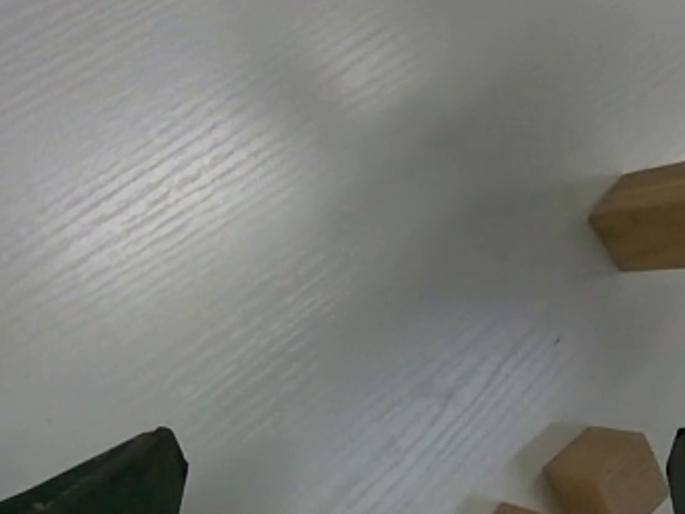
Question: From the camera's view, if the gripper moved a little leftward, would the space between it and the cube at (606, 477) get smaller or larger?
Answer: larger

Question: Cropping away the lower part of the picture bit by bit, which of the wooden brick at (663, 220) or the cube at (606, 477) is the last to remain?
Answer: the wooden brick

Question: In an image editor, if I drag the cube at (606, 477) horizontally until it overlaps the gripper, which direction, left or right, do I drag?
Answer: left

